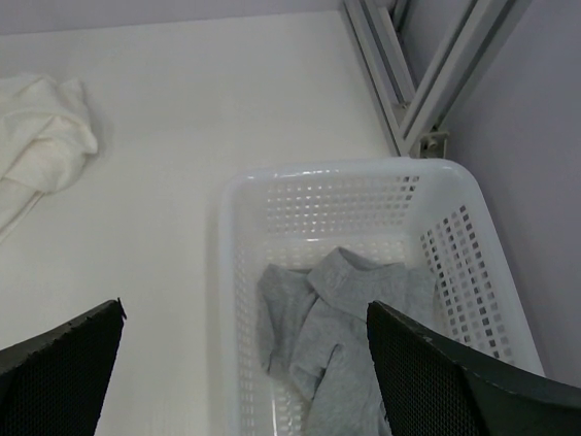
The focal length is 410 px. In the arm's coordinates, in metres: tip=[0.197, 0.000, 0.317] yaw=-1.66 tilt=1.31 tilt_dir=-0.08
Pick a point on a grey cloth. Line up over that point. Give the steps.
Grey cloth: pixel (311, 313)
Spot straight below the gripper: (249, 385)
Gap right in the image ≈ 0.061 m
Gap up in the image ≈ 0.069 m
Image right, in the arm's axes = (cos(yaw), sin(yaw)) = (cos(-1.66), sin(-1.66)) = (-0.089, -0.996)
Image up, in the arm's axes = (-sin(yaw), cos(yaw)) = (0.996, -0.089)
Move = gap right · image right + gap up · image up = 0.061 · (-0.089, -0.996) + 0.069 · (0.996, -0.089) = (0.063, -0.067) m
Goal = tip + move = (0.197, 0.000) + (0.063, -0.067) = (0.260, -0.067) m
Length of the move = √(0.063² + (-0.067)²) = 0.092 m
Already lined up (within 0.02 m)? 0.092 ≥ 0.02, so no
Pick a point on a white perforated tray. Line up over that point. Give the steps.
White perforated tray: pixel (412, 211)
Spot straight below the gripper: (249, 385)
Gap right in the image ≈ 0.189 m
Gap up in the image ≈ 0.197 m
Image right, in the arm's axes = (cos(yaw), sin(yaw)) = (cos(-1.66), sin(-1.66)) = (-0.089, -0.996)
Image up, in the arm's axes = (-sin(yaw), cos(yaw)) = (0.996, -0.089)
Move = gap right · image right + gap up · image up = 0.189 · (-0.089, -0.996) + 0.197 · (0.996, -0.089) = (0.179, -0.206) m
Goal = tip + move = (0.197, 0.000) + (0.179, -0.206) = (0.376, -0.206) m
Length of the move = √(0.179² + (-0.206)²) = 0.273 m
Already lined up (within 0.02 m)? 0.273 ≥ 0.02, so no
